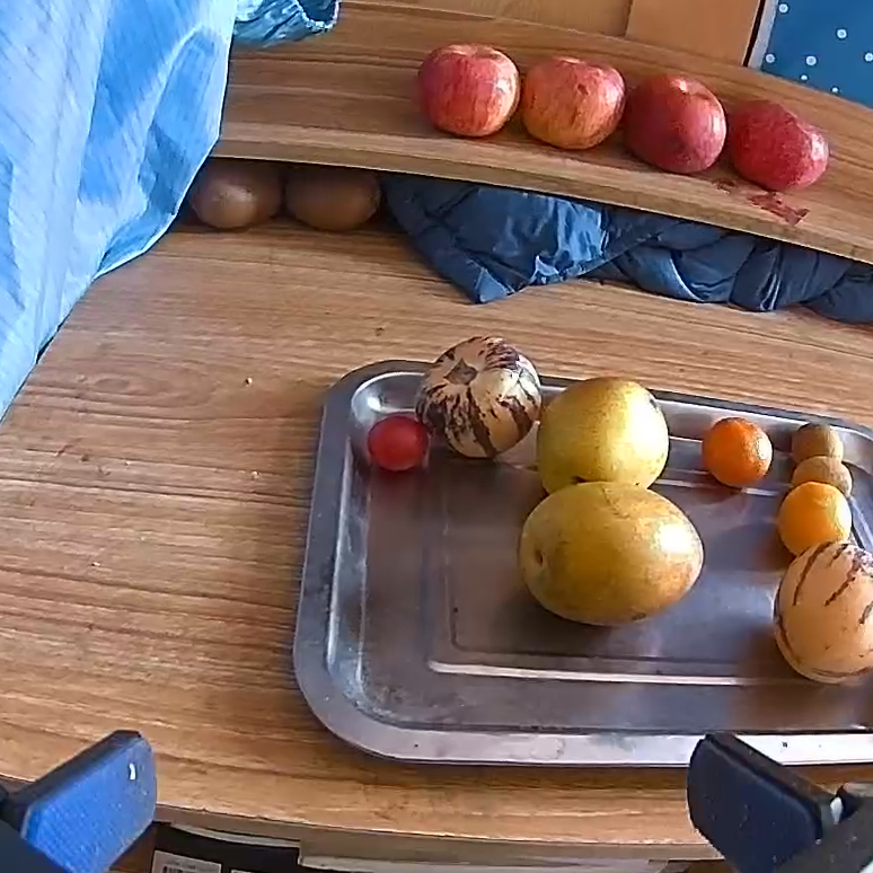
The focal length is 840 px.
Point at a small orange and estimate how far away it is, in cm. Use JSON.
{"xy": [738, 450], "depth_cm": 35.6}
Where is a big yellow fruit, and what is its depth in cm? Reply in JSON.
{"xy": [606, 552], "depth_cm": 27.2}
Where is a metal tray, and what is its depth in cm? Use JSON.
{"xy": [430, 653], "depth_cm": 28.6}
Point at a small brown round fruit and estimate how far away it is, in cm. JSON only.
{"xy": [336, 200], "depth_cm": 47.4}
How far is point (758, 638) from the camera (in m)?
0.308
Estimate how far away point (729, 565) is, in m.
0.334
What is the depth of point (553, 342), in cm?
43.7
